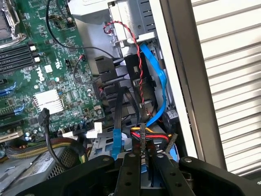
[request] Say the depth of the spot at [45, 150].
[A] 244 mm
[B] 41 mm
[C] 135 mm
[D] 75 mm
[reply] [A] 244 mm
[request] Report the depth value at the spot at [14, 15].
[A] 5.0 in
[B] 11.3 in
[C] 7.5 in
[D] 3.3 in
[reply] [B] 11.3 in
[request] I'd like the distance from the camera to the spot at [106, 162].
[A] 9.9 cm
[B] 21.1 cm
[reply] [A] 9.9 cm
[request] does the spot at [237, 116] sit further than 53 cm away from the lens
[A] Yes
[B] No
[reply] [B] No
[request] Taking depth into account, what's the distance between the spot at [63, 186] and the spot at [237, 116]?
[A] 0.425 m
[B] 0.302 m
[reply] [A] 0.425 m
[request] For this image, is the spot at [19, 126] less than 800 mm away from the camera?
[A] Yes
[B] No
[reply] [A] Yes
